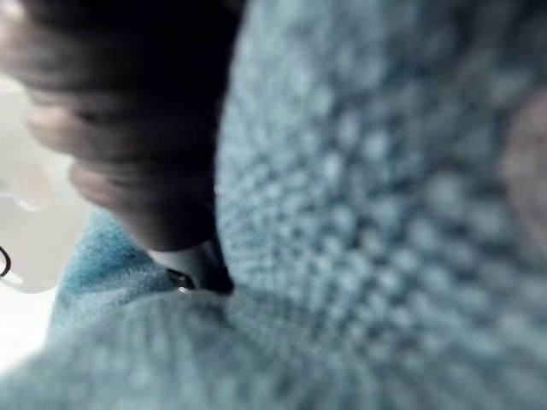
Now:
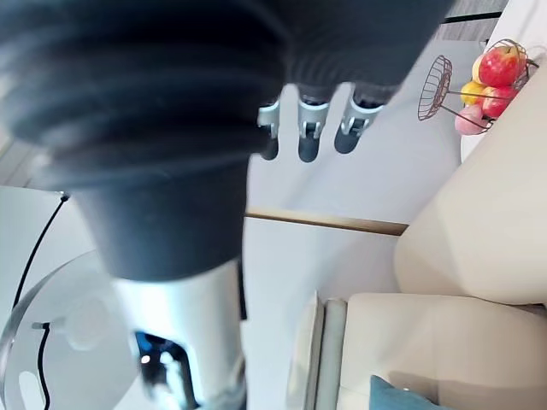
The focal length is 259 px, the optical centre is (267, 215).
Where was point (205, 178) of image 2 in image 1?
moved
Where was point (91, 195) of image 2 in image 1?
moved
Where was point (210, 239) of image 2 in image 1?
moved
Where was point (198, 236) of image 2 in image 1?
moved
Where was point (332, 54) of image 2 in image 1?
moved
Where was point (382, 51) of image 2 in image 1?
moved
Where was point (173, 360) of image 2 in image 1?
moved
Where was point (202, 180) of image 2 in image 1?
moved
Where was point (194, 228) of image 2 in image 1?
moved
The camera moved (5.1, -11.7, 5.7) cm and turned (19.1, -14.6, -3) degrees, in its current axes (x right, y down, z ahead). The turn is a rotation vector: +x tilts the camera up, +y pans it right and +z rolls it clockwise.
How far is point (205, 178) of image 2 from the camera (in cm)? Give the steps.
In image 1: it moved, so can't triangulate
Depth ~ 6.4 cm
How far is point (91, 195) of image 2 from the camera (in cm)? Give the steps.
In image 1: it moved, so can't triangulate
Depth ~ 6.6 cm
